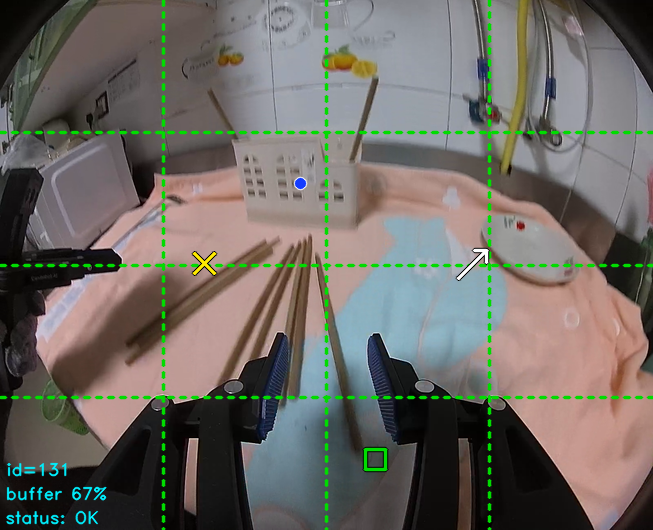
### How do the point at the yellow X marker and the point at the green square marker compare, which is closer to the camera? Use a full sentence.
Comparing the point at the yellow X marker and the point at the green square marker, the smaller distance from the camera belongs to the point at the green square marker.

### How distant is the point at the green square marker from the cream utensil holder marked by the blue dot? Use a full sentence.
The direct distance between the cream utensil holder marked by the blue dot and the point at the green square marker works out to 0.342 meters.

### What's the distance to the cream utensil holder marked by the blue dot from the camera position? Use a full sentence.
The distance between the camera and the cream utensil holder marked by the blue dot comes out to 0.345 meters.

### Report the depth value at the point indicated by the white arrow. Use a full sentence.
The range from the camera to the point indicated by the white arrow is 0.333 meters.

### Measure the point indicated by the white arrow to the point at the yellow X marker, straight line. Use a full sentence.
In the real scene, the point indicated by the white arrow and the point at the yellow X marker are separated by 0.422 meters, point to point.

